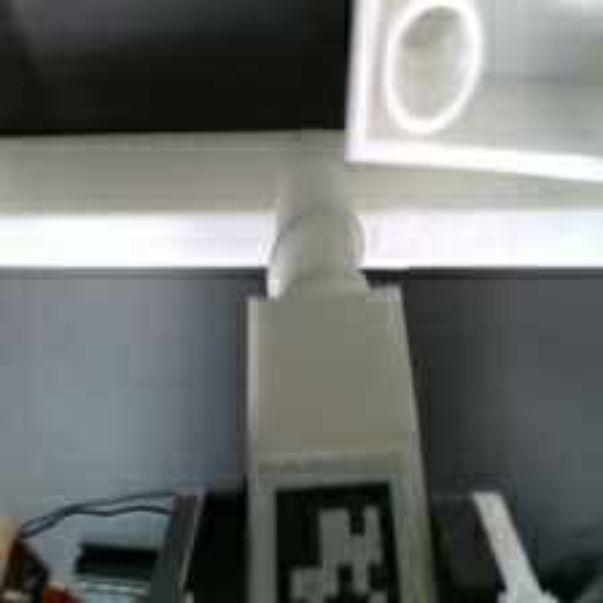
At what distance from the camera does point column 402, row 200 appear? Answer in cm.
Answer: 18.2 cm
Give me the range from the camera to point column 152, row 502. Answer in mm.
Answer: 416 mm
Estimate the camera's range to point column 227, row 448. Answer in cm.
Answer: 35.5 cm
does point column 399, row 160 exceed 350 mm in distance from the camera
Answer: No
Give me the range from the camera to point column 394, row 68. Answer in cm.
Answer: 15.1 cm
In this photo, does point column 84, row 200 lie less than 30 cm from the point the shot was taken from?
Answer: Yes
